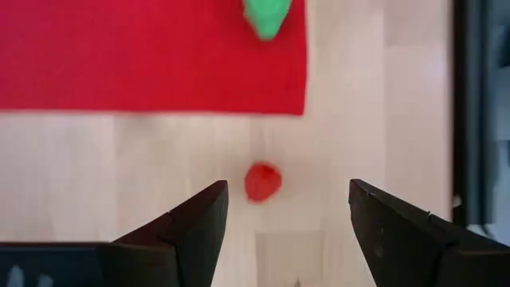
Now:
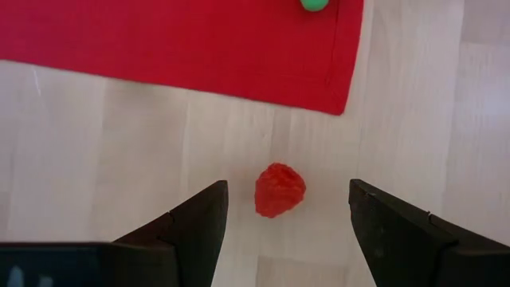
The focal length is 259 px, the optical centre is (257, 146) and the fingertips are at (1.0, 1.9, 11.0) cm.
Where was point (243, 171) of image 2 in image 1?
[232, 168]
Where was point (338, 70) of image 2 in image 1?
[294, 82]
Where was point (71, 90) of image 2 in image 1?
[81, 128]
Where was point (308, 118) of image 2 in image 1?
[277, 122]
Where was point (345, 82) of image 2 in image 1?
[301, 91]
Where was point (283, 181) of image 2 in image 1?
[266, 175]
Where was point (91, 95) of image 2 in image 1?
[100, 129]
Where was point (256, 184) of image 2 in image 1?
[245, 180]
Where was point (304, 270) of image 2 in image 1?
[289, 237]
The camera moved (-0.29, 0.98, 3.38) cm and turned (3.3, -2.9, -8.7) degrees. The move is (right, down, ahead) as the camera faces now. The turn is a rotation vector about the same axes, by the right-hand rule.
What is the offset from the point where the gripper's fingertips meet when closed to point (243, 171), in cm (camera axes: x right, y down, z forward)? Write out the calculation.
In image 1: (232, 168)
Lens distortion: small
Corrected for the turn = (232, 168) rotated by (-3.3, 2.9, 8.7) degrees = (241, 180)
Parallax in y = 180 - 171 = 9 px, too small to triangulate
Depth ~ 12.1 cm
Right of the camera = (x - centre x) * depth / focal length = (243 - 257) * 12.1 / 259 = -0.7 cm
Down from the camera = (y - centre y) * depth / focal length = (171 - 146) * 12.1 / 259 = 1.2 cm
From the fingertips = (right, down, depth) - fingertips = (-0.7, 1.2, 12.1) - (1.0, 1.9, 11.0) = (-1.7, -0.7, 1.1) cm
Between the fingers? maybe
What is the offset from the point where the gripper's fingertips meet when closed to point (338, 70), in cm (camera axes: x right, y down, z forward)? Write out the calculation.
In image 1: (294, 82)
Lens distortion: small
Corrected for the turn = (294, 82) rotated by (-3.3, 2.9, 8.7) degrees = (315, 104)
Parallax in y = 104 - 70 = 34 px
Pixels from centre = 104 - 146 = -42 px
Depth = (focal length * move down - pixels from centre * move ahead) / parallax = (259 * 0.98 - (-42) * 3.38) / 34 = (253.82 - (-141.96)) / 34 = 395.78 / 34 = 11.6 cm
Right of the camera = (x - centre x) * depth / focal length = (338 - 257) * 11.6 / 259 = 3.6 cm
Down from the camera = (y - centre y) * depth / focal length = (70 - 146) * 11.6 / 259 = -3.4 cm
From the fingertips = (right, down, depth) - fingertips = (3.6, -3.4, 11.6) - (1.0, 1.9, 11.0) = (2.6, -5.3, 0.6) cm
Between the fingers? no
